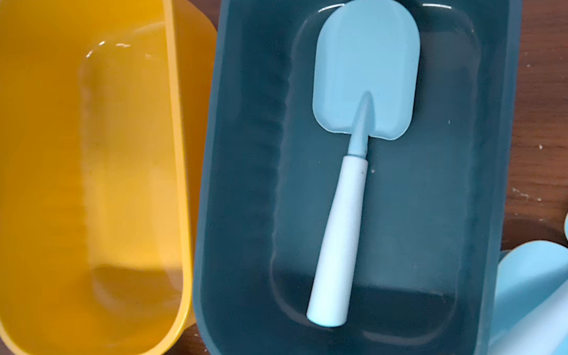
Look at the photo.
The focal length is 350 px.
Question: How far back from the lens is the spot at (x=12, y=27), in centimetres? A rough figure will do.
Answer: About 32 centimetres.

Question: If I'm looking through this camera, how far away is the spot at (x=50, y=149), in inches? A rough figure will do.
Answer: 14 inches from the camera.

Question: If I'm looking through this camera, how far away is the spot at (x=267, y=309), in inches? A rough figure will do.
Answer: Looks like 10 inches.

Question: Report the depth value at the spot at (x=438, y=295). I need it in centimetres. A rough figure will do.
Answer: Somewhere near 22 centimetres.

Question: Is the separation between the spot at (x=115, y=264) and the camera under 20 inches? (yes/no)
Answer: Yes.

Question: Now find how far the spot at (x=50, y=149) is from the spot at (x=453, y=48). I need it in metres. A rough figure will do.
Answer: Roughly 0.34 metres in a straight line.

